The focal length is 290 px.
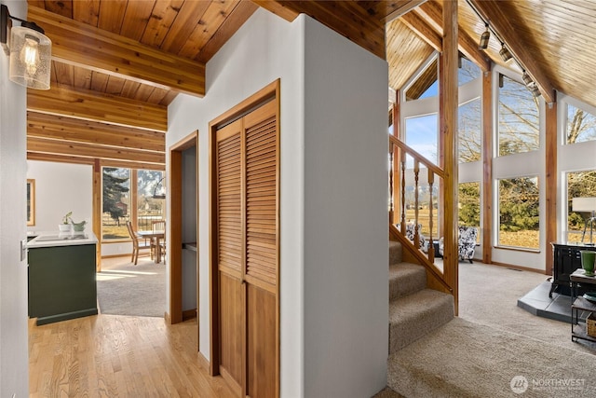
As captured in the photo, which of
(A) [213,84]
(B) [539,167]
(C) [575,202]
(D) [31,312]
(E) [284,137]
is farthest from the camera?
(B) [539,167]

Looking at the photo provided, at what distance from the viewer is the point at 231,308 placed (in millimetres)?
2318

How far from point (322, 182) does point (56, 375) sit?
9.41 ft

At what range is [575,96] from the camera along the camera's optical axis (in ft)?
17.7

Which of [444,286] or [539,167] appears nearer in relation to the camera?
[444,286]

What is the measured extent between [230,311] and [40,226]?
7.32 metres

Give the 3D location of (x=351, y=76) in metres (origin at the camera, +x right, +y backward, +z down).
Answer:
(0.32, -1.78, -0.74)

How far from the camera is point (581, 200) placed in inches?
175

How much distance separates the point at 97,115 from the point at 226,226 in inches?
89.7

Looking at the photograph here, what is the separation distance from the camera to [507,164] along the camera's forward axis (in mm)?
6613

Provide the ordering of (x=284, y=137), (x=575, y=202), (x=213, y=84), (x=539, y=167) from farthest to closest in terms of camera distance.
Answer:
(x=539, y=167) → (x=575, y=202) → (x=213, y=84) → (x=284, y=137)

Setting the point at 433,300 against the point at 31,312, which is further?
the point at 31,312

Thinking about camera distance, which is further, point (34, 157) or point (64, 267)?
point (34, 157)

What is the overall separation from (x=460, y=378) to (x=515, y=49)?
193 inches

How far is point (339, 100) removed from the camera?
67.1 inches

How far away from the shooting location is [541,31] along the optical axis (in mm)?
3717

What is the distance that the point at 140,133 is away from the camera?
529 cm

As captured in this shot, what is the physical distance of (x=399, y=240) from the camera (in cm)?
321

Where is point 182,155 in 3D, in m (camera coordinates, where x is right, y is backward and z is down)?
(-1.54, -3.94, -0.59)

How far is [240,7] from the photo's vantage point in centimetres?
191

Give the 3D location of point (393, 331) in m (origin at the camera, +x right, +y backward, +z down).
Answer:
(0.67, -2.07, 0.93)

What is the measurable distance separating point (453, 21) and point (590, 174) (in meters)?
4.72

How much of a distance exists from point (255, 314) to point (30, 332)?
328 centimetres
